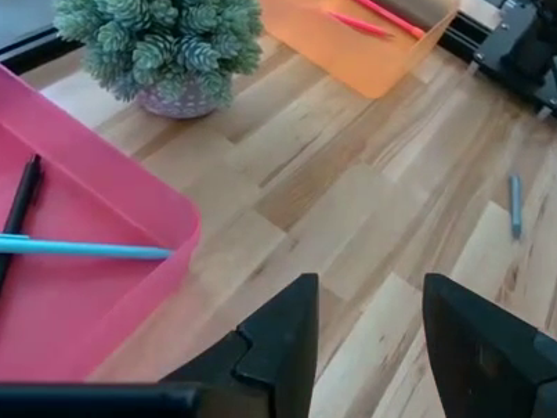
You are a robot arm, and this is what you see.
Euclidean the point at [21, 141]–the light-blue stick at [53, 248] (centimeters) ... 11.6
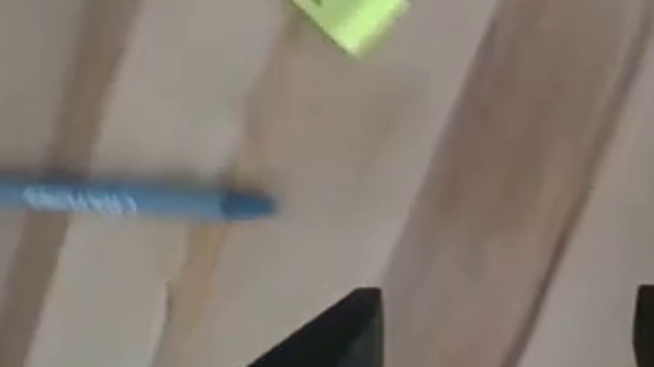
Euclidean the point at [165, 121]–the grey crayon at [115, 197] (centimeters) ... 2.6
